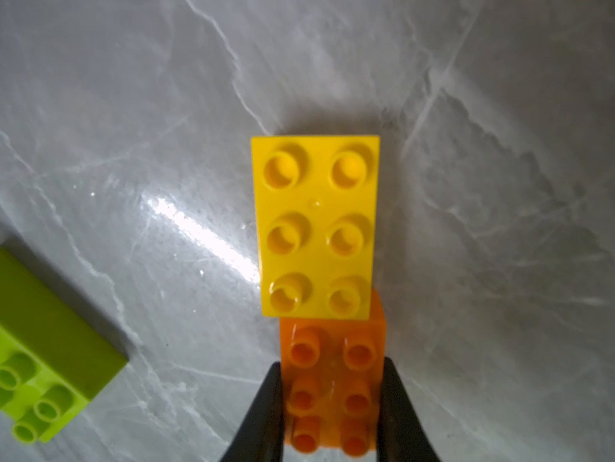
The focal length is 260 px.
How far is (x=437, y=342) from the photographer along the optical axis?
0.096 meters

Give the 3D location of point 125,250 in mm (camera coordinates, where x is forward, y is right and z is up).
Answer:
(99, -68, -7)

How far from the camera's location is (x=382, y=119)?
78 millimetres

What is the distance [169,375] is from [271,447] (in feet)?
0.215

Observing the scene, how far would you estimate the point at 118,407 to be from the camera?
121 millimetres

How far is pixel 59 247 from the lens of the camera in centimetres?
10.1

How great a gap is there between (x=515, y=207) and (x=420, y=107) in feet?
0.142

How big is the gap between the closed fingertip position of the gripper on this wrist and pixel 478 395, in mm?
66

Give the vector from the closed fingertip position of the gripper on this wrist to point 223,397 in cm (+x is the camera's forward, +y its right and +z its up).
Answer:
(1.8, -4.0, -1.7)

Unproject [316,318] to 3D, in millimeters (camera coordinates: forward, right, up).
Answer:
(77, 3, -24)

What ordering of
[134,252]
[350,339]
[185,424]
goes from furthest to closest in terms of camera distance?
[185,424] → [134,252] → [350,339]

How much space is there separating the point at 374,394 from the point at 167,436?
0.346 ft

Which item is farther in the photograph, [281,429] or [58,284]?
[58,284]

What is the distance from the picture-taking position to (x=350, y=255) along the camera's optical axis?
0.221 feet

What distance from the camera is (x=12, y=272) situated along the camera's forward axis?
0.101 metres

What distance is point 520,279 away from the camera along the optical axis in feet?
0.286

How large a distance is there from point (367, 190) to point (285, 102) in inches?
1.49

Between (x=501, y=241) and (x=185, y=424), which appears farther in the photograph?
(x=185, y=424)

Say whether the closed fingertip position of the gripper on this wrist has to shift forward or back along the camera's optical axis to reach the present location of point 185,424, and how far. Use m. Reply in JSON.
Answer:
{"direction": "forward", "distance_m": 0.025}

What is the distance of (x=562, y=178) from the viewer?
7.7 cm

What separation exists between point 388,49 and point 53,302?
0.485ft

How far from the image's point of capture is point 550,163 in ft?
0.252

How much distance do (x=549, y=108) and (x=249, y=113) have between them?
0.089 metres

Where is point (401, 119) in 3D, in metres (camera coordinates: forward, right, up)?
(0.078, 0.029, 0.031)

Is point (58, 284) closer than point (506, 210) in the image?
No

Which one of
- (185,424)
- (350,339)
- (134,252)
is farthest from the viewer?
(185,424)

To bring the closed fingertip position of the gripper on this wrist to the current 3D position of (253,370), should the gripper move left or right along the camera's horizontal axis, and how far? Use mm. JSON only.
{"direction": "left", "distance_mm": 26}
